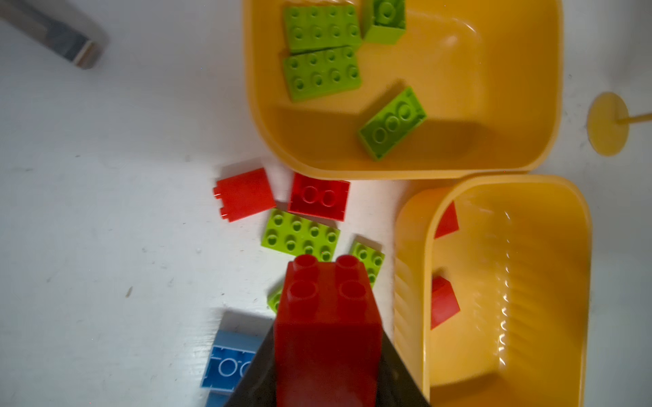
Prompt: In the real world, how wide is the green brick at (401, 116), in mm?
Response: 32 mm

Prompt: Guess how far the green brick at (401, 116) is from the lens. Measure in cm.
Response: 21.3 cm

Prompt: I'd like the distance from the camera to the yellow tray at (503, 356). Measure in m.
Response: 0.260 m

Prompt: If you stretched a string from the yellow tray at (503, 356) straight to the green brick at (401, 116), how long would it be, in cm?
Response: 27.7 cm

